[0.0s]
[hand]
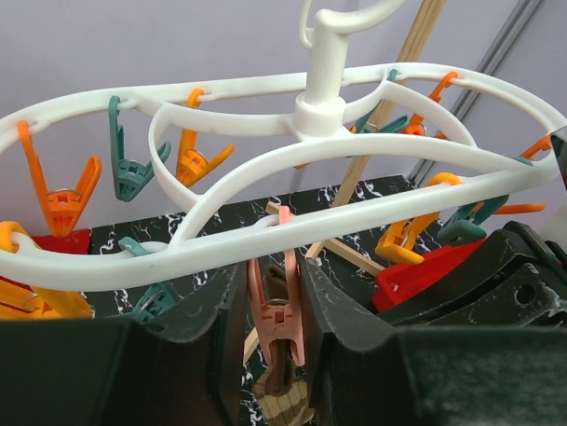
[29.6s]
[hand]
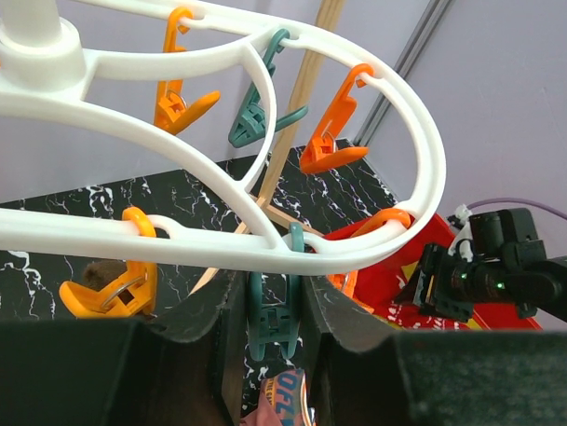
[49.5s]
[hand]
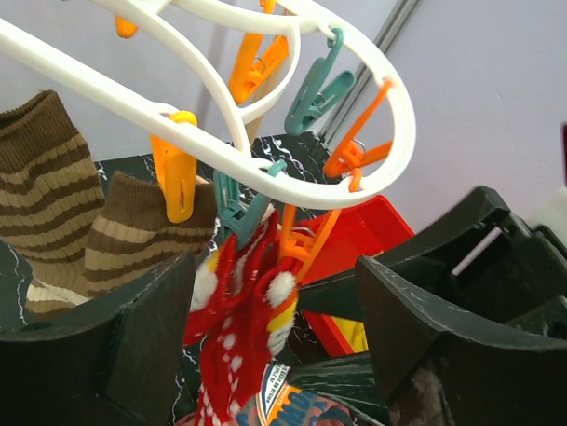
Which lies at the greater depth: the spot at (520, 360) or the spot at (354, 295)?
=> The spot at (354, 295).
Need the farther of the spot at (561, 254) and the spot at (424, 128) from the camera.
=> Looks like the spot at (424, 128).
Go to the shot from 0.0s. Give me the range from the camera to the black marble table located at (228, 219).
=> 736 mm from the camera.
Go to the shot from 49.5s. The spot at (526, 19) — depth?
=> 571 mm from the camera.
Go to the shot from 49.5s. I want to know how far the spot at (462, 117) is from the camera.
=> It's 685 mm away.
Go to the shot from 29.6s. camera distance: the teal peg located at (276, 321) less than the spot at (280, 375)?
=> Yes
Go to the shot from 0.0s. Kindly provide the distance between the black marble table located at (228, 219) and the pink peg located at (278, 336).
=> Straight line: 606 mm.
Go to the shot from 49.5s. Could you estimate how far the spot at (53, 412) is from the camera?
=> 61 mm, roughly.
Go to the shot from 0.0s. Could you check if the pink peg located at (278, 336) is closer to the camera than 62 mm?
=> No
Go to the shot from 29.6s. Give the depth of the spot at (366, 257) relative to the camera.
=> It's about 120 mm away.
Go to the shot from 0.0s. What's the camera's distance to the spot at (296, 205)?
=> I'd estimate 804 mm.
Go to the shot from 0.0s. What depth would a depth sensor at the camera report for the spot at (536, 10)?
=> Roughly 665 mm from the viewpoint.
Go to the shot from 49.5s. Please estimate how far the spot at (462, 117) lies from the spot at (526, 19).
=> That's roughly 175 mm.
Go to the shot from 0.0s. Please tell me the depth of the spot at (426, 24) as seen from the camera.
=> About 428 mm from the camera.
